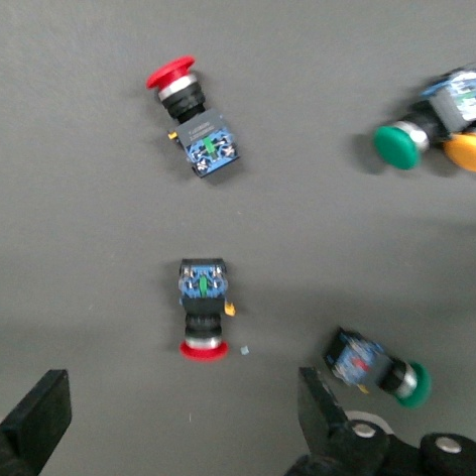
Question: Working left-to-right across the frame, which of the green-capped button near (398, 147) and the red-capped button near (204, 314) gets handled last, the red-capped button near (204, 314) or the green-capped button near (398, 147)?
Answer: the green-capped button

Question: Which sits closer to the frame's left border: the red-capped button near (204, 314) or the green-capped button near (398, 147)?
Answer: the red-capped button

